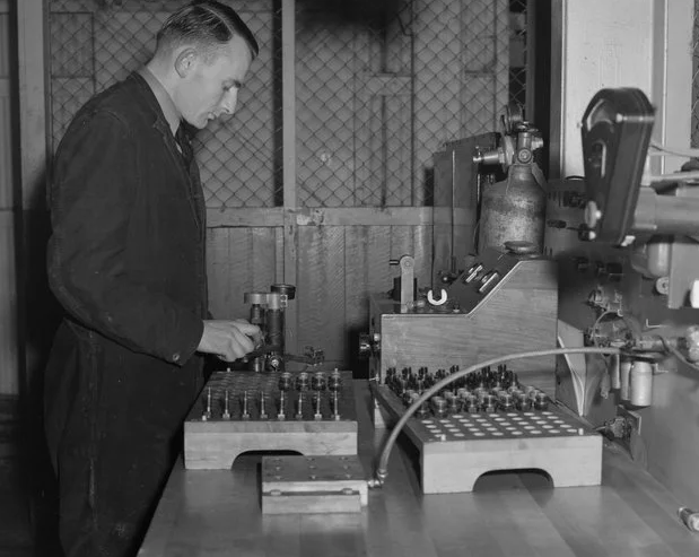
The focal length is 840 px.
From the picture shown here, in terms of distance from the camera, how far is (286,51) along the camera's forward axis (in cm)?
349

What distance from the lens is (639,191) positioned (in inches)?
36.9

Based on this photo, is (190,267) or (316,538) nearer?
(316,538)

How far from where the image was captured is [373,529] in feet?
3.40

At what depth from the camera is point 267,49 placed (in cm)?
411

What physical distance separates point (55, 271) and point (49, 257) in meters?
0.03

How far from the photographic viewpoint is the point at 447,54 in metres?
4.20

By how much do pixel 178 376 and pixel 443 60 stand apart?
2.89m

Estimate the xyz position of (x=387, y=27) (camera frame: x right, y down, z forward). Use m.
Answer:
(0.19, -1.26, 4.21)

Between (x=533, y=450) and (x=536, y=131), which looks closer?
(x=533, y=450)

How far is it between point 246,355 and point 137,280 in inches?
10.2

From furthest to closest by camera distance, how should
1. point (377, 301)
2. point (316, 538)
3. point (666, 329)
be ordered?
1. point (377, 301)
2. point (666, 329)
3. point (316, 538)

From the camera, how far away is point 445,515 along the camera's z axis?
1.08 metres

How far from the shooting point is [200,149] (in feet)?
13.5

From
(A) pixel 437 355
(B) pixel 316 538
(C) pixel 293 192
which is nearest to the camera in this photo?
(B) pixel 316 538

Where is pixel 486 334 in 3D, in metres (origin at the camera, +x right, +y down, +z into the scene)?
(0.27, 0.11, 1.68)

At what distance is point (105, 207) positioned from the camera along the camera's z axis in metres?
1.50

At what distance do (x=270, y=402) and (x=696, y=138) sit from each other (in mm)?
2277

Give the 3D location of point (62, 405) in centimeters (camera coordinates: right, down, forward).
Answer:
(-56, 25, 166)

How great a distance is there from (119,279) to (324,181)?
106 inches

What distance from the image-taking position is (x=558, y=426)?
3.95 ft

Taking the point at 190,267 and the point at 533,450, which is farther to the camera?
the point at 190,267

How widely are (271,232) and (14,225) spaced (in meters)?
1.25
